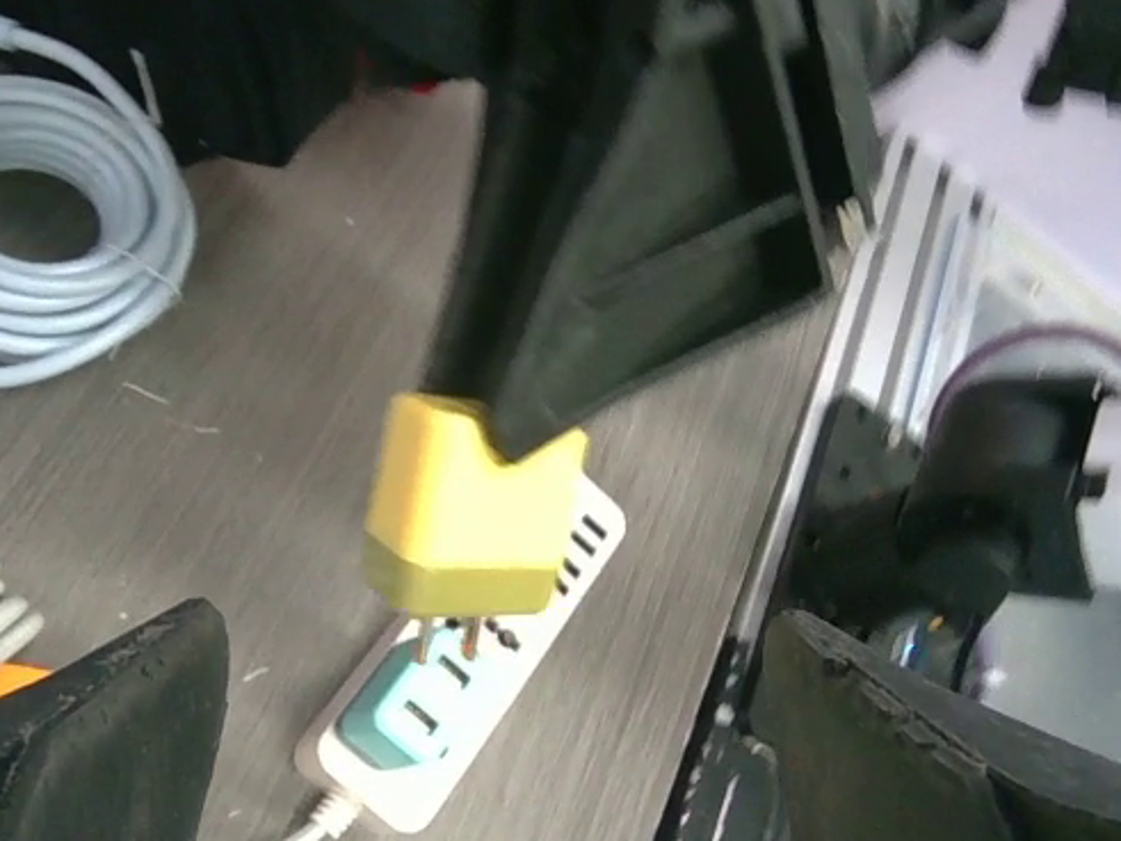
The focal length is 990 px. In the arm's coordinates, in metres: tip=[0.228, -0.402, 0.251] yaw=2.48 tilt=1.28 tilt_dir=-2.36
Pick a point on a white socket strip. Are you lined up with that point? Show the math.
White socket strip: pixel (398, 796)
Going straight down, the gripper lands at: (241, 781)
Gap right in the picture ≈ 0.048 m
Gap up in the picture ≈ -0.006 m
Picture right, in the arm's axes = (cos(yaw), sin(yaw)) = (cos(2.48), sin(2.48)) = (-0.789, 0.614)
Picture up, in the arm's axes = (-sin(yaw), cos(yaw)) = (-0.614, -0.789)
Move = gap right · picture right + gap up · picture up = 0.048 · (-0.789, 0.614) + (-0.006) · (-0.614, -0.789) = (-0.034, 0.034) m
Goal = tip + move = (0.228, -0.402) + (-0.034, 0.034) = (0.194, -0.368) m
Length of the move = √((-0.034)² + 0.034²) = 0.048 m
Lined up (within 0.02 m)? 0.048 ≥ 0.02, so no
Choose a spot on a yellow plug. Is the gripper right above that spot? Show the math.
Yellow plug: pixel (471, 515)
Going straight down, the gripper lands at: (241, 781)
Gap right in the picture ≈ 0.014 m
Gap up in the picture ≈ 0.035 m
Picture right, in the arm's axes = (cos(yaw), sin(yaw)) = (cos(2.48), sin(2.48)) = (-0.789, 0.614)
Picture up, in the arm's axes = (-sin(yaw), cos(yaw)) = (-0.614, -0.789)
Move = gap right · picture right + gap up · picture up = 0.014 · (-0.789, 0.614) + 0.035 · (-0.614, -0.789) = (-0.033, -0.019) m
Goal = tip + move = (0.228, -0.402) + (-0.033, -0.019) = (0.195, -0.421) m
Length of the move = √((-0.033)² + (-0.019)²) = 0.038 m
Lined up (within 0.02 m)? 0.038 ≥ 0.02, so no
